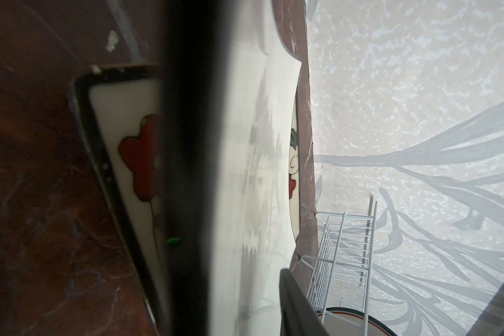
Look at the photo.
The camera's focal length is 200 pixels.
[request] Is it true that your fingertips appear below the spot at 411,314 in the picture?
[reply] no
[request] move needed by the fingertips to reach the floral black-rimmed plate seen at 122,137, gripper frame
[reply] left by 0.054 meters, up by 0.060 meters, forward by 0.020 meters
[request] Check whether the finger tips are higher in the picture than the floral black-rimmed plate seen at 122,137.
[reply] no
